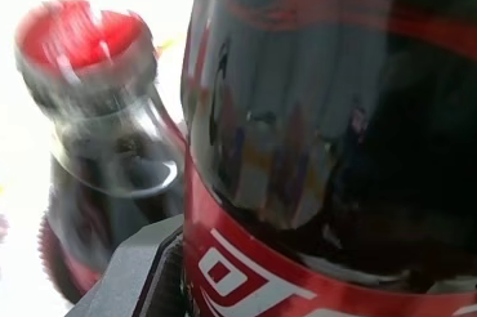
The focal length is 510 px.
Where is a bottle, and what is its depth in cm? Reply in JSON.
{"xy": [85, 58], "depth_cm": 10.2}
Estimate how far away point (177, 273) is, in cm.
7.9
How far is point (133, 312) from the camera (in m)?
0.067
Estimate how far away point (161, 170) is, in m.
0.132
